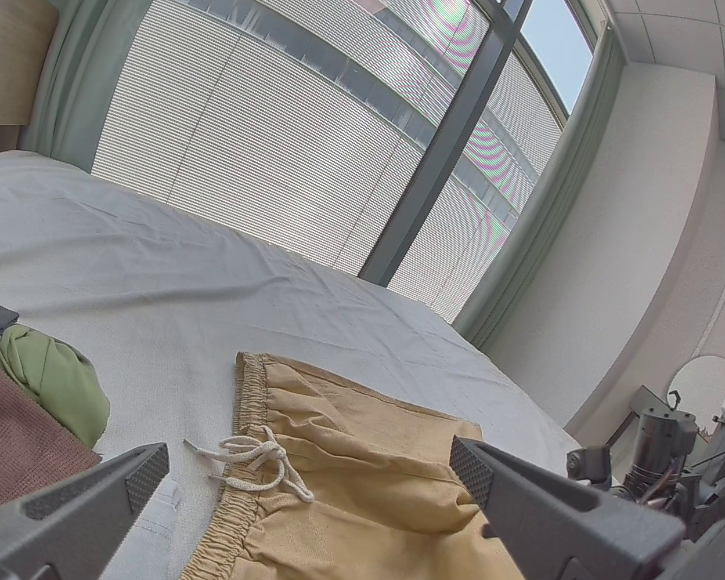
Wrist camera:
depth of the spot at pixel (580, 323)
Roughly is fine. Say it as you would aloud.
sixty-eight inches
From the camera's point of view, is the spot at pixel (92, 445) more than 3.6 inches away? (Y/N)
Y
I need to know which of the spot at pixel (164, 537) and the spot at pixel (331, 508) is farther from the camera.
the spot at pixel (331, 508)
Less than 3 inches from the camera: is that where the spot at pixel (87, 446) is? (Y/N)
N
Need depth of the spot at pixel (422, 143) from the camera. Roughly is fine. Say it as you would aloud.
fifty-seven inches
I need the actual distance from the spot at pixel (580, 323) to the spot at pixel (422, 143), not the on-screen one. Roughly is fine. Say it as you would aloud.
fifty-seven inches
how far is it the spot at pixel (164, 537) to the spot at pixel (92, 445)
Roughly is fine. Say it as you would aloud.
four inches
